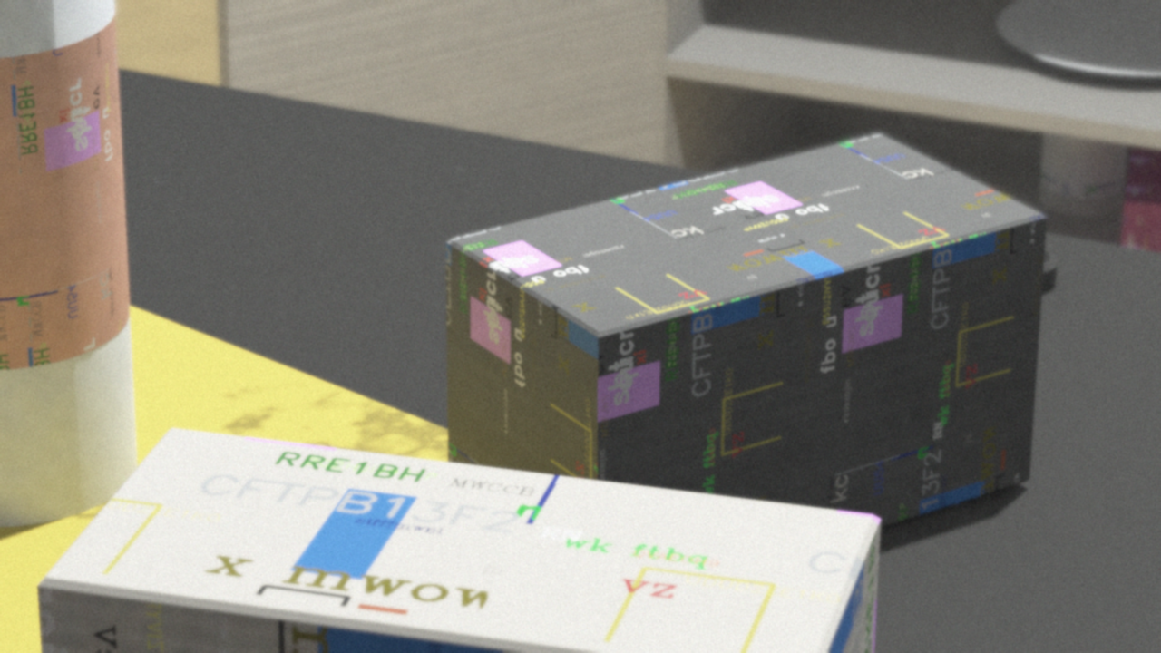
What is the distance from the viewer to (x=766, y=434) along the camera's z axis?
0.788 meters

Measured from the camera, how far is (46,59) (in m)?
0.776

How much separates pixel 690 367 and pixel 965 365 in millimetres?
80

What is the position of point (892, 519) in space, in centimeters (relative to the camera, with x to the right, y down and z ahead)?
(7.3, 4.5, 82.0)

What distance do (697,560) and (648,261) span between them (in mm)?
405

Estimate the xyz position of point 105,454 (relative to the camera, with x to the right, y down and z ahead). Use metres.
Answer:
(-0.111, 0.030, 0.825)

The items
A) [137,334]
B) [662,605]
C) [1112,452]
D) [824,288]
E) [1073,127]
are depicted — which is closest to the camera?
[662,605]

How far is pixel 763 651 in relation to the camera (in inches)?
14.39

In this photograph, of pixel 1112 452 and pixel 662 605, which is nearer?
pixel 662 605

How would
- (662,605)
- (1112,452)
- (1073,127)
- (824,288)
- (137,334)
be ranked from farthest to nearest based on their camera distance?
(1073,127) → (137,334) → (1112,452) → (824,288) → (662,605)

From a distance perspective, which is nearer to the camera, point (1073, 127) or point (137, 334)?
point (137, 334)

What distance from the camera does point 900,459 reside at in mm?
815

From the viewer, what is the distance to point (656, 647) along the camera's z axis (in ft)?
1.202

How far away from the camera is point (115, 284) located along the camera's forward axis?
0.815m

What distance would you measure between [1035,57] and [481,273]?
1.762 metres

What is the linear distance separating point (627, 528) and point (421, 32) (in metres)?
1.999

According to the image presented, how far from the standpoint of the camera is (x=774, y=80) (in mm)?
2474

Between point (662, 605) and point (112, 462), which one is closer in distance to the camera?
point (662, 605)

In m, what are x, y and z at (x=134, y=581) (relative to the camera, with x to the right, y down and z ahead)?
(-0.048, 0.027, 0.379)

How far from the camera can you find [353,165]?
103.0 cm

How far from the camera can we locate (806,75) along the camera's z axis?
246.9cm

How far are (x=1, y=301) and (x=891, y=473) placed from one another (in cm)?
20.7

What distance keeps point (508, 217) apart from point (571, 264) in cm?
21.1
